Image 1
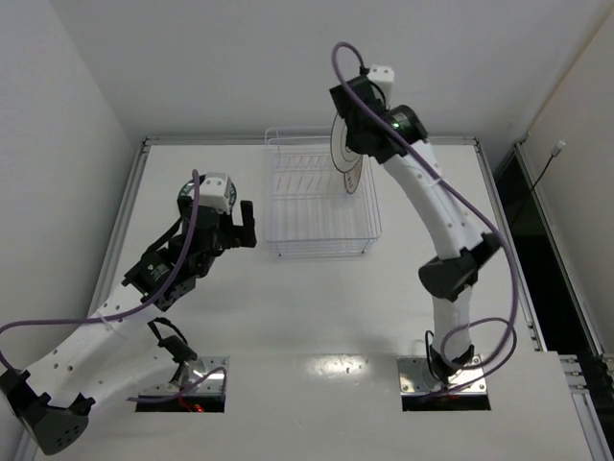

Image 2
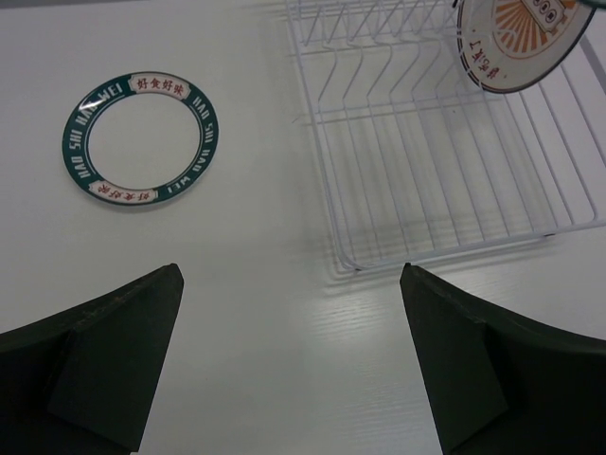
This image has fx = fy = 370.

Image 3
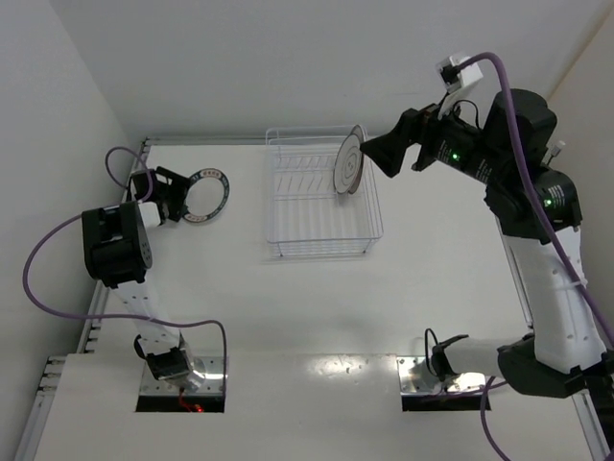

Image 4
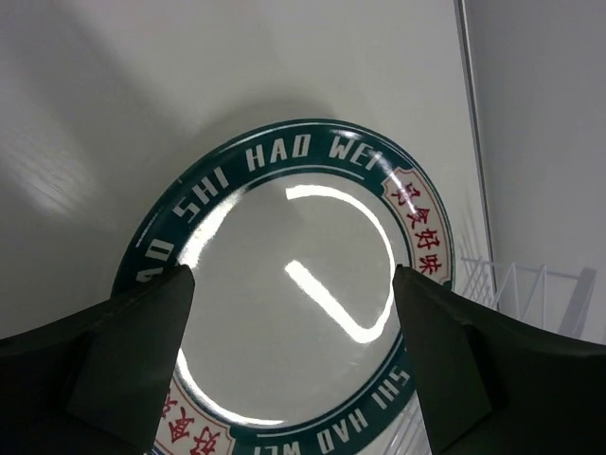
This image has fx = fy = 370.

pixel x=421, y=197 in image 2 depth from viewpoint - 0.441 m
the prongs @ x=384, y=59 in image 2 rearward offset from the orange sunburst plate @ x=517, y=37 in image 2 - 0.091 m
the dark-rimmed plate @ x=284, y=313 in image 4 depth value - 0.200 m
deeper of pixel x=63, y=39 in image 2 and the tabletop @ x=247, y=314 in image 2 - pixel x=63, y=39 in image 2
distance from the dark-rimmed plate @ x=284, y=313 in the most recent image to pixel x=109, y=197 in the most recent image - 0.110 m
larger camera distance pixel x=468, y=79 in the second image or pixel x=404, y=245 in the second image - pixel x=468, y=79 in the second image
